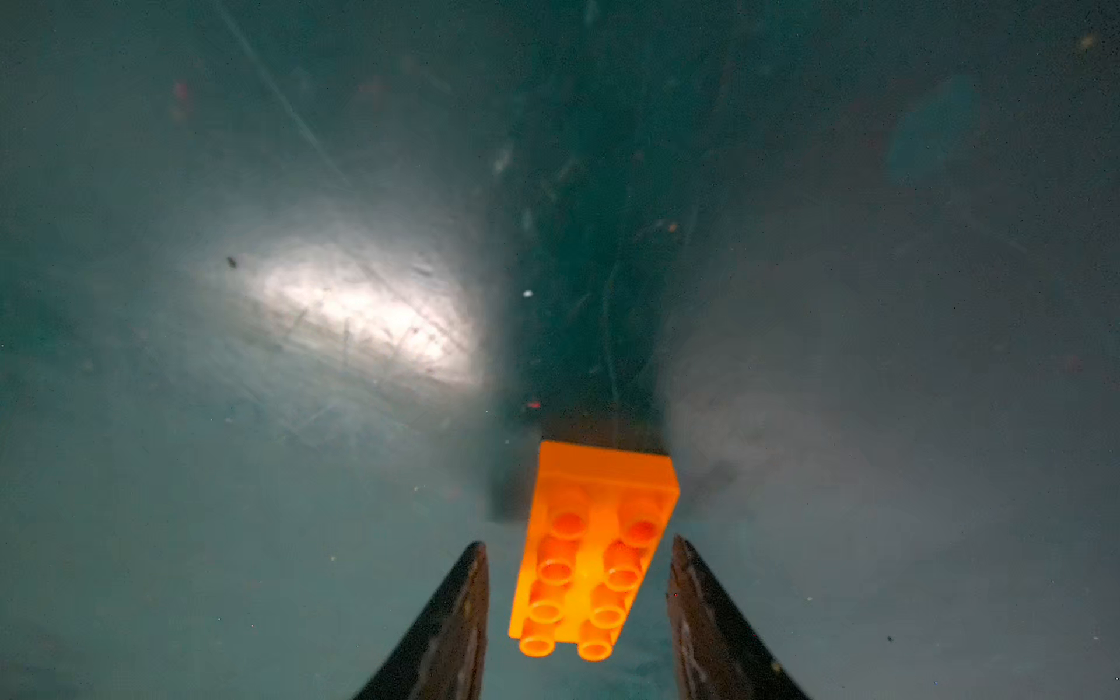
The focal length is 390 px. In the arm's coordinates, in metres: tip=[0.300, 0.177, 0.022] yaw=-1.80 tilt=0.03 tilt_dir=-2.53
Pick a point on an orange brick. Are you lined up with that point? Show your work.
Orange brick: at (605, 479)
Where the gripper would land: (564, 570)
Error right in the image ≈ 0.009 m
Error up in the image ≈ 0.029 m
Image right, in the arm's axes = (cos(yaw), sin(yaw)) = (cos(-1.80), sin(-1.80)) = (-0.227, -0.974)
Image up, in the arm's axes = (-sin(yaw), cos(yaw)) = (0.974, -0.227)
Move = error right × image right + error up × image up = 0.009 × (-0.227, -0.974) + 0.029 × (0.974, -0.227) = (0.026, -0.015) m
Goal = tip + move = (0.300, 0.177) + (0.026, -0.015) = (0.326, 0.162) m
Length of the move = √(0.026² + (-0.015)²) = 0.030 m
Lined up (within 0.02 m)? 0.030 ≥ 0.02, so no
